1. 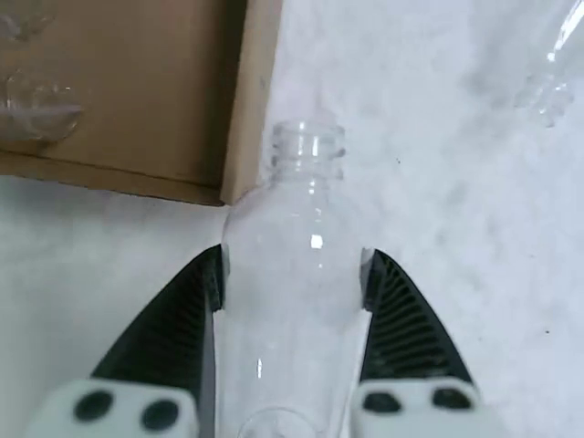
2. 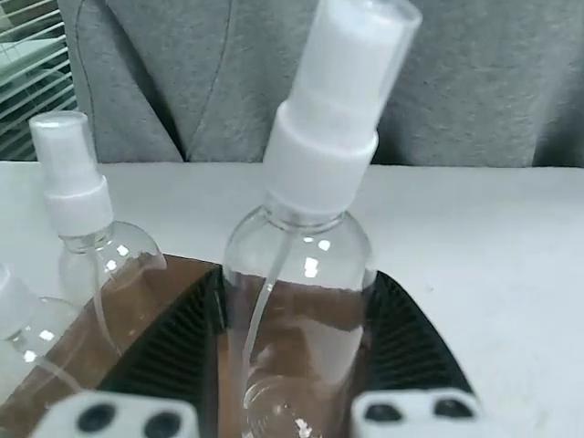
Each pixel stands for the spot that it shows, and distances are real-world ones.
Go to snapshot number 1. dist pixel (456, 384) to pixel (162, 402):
5.5 centimetres
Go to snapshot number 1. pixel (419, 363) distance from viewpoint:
8.9 centimetres
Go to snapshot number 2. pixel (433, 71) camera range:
32.7 centimetres
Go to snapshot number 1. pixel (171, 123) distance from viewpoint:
19.6 centimetres
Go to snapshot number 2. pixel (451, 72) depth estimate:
32.4 centimetres
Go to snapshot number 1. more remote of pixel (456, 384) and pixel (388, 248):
Pixel (388, 248)
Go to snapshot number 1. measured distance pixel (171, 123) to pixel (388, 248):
12.0 centimetres
